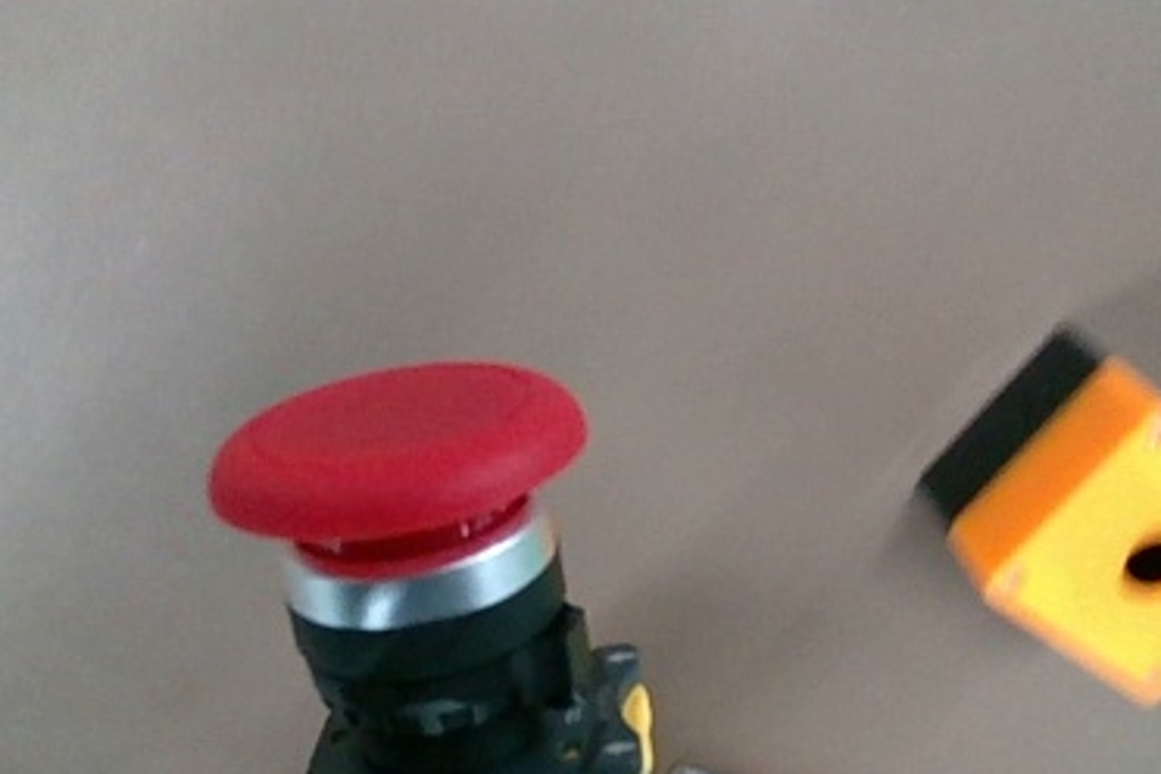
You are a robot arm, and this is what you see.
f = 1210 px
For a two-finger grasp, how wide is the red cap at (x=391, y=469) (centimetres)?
3.9 cm
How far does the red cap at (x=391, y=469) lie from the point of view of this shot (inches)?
4.7 in
